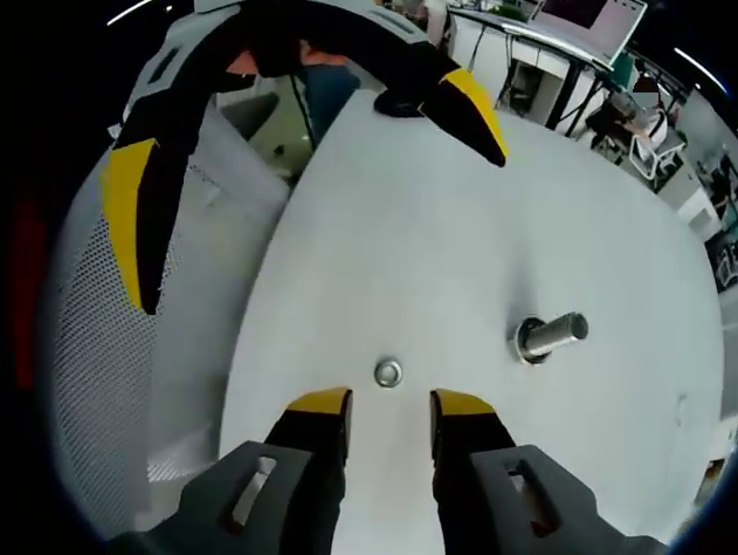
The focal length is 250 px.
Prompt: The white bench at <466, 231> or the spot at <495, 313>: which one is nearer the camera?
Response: The spot at <495, 313>

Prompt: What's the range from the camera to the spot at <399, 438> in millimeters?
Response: 143 millimeters

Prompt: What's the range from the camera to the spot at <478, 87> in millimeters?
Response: 76 millimeters

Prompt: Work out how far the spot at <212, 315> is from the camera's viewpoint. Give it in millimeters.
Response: 177 millimeters

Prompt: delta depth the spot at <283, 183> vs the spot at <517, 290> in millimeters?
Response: 55 millimeters

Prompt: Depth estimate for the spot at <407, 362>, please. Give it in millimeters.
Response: 165 millimeters

